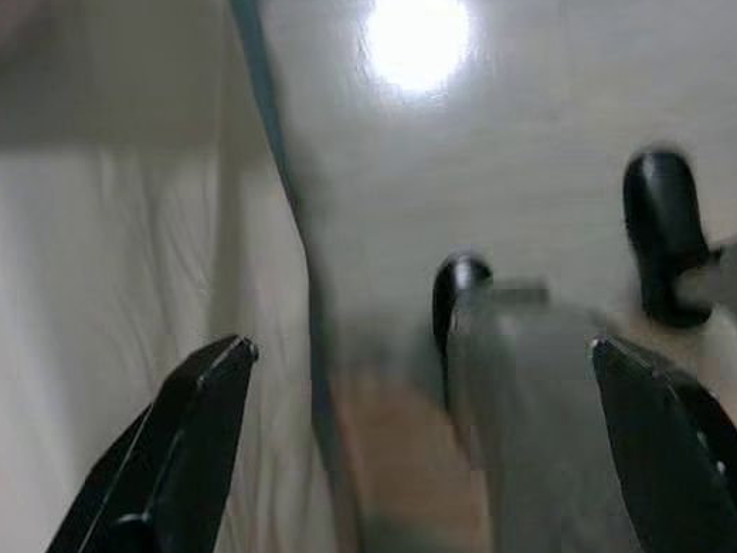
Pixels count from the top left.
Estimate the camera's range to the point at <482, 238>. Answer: The camera is 622 millimetres from the point at <482, 238>.
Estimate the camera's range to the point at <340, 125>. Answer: The camera is 619 millimetres from the point at <340, 125>.
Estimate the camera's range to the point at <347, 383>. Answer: The camera is 670 millimetres from the point at <347, 383>.
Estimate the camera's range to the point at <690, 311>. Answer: The camera is 601 millimetres from the point at <690, 311>.
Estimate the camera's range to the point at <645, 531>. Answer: The camera is 89 millimetres from the point at <645, 531>.
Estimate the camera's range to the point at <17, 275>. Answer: The camera is 188 millimetres from the point at <17, 275>.
